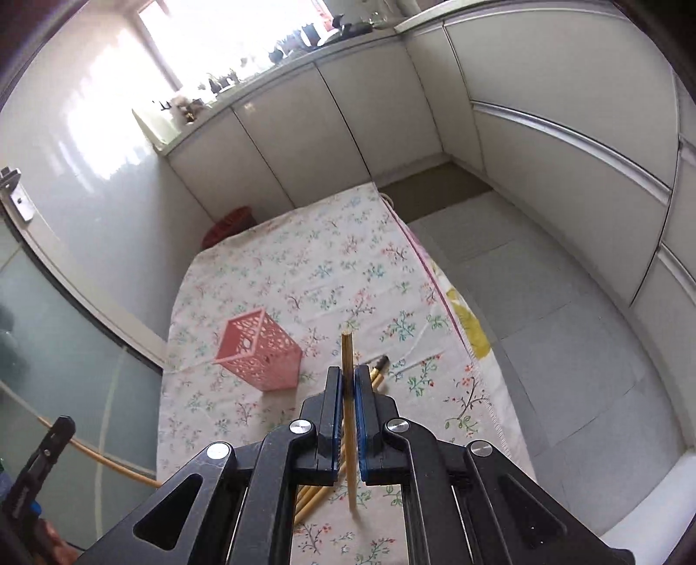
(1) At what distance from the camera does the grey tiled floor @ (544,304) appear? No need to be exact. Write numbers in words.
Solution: Fifty-six centimetres.
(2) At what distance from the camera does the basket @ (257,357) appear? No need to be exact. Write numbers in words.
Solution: Twenty-nine centimetres.
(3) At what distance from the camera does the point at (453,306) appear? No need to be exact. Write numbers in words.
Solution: Thirty-three centimetres.
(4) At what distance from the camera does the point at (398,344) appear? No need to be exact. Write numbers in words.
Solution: Thirty-three centimetres.
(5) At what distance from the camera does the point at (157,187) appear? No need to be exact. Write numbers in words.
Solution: Eighty centimetres.
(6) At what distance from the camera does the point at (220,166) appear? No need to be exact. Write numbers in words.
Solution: Ninety-eight centimetres.
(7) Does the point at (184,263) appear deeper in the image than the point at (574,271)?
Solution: Yes.
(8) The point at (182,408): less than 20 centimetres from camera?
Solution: No.
